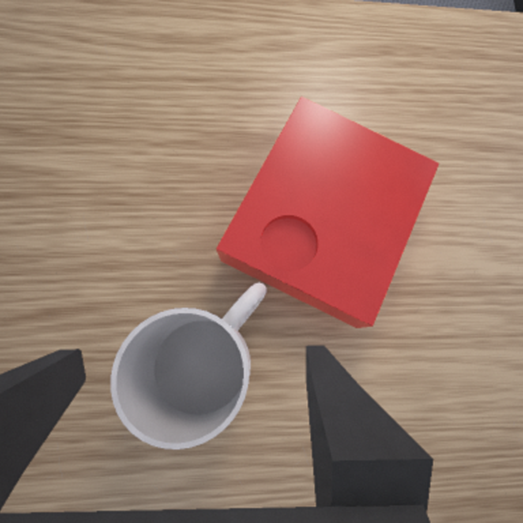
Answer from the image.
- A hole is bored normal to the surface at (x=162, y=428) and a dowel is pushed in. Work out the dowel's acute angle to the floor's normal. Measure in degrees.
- Approx. 90°.
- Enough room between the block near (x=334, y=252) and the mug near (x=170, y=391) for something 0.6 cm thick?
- Yes.
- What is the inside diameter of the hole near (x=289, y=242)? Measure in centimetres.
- Approx. 4.4 cm.
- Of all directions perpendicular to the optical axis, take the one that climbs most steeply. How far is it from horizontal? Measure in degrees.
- Approx. 13°.
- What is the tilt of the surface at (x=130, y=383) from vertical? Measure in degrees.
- Approx. 0°.
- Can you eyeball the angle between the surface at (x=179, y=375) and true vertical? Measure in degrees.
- Approx. 90°.
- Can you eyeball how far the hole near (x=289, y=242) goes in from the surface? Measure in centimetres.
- Approx. 0.7 cm.
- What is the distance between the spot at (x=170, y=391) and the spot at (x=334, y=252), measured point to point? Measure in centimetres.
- Approx. 16.4 cm.
